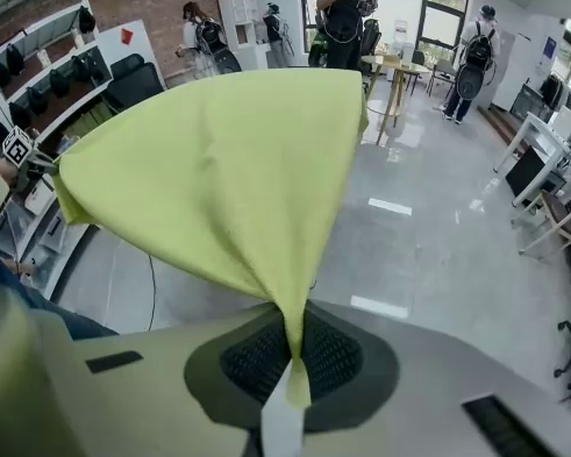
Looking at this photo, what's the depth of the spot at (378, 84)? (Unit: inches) 141.6 inches
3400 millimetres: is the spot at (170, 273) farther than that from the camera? no
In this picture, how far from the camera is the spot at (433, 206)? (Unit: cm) 148.7 centimetres
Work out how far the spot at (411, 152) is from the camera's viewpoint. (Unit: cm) 195.8 centimetres
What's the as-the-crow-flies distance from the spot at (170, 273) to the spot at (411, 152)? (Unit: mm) 3075 millimetres
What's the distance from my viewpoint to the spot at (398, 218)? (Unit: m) 1.469 metres
